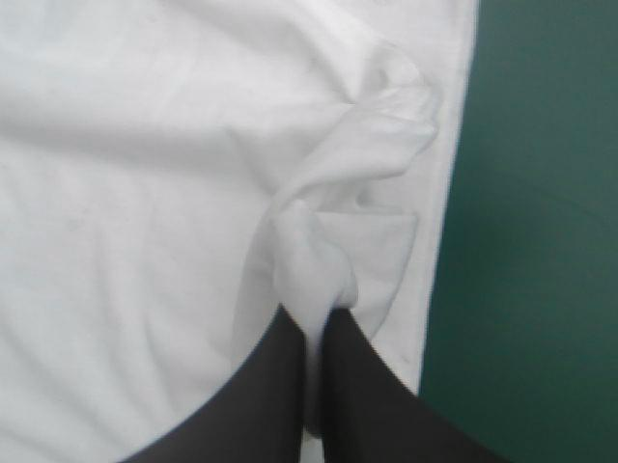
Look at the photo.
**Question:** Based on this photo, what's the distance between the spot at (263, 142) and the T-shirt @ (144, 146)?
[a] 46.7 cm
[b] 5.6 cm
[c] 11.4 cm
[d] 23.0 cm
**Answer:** b

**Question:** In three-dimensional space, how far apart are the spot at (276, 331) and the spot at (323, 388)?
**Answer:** 1.5 cm.

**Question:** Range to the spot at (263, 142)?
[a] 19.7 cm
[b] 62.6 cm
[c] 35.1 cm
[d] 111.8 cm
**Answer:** a

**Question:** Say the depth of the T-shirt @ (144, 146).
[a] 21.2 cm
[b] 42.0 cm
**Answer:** a

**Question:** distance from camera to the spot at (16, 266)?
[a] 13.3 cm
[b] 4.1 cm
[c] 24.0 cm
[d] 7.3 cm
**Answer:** c

